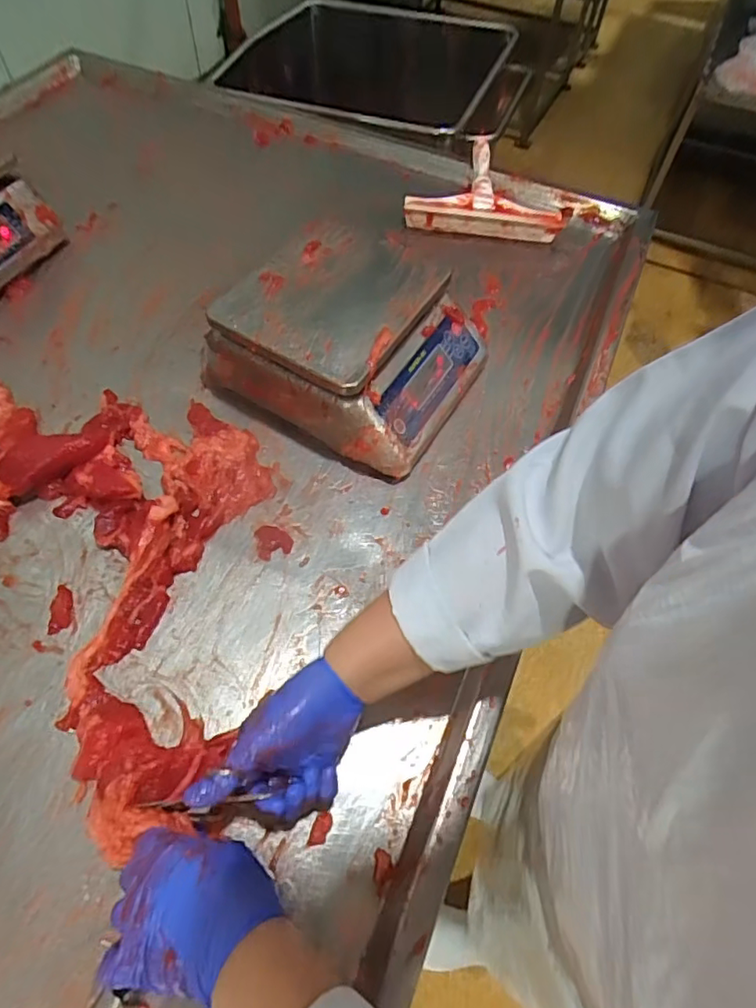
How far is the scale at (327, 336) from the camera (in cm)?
64.7
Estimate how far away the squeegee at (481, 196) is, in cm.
88.4
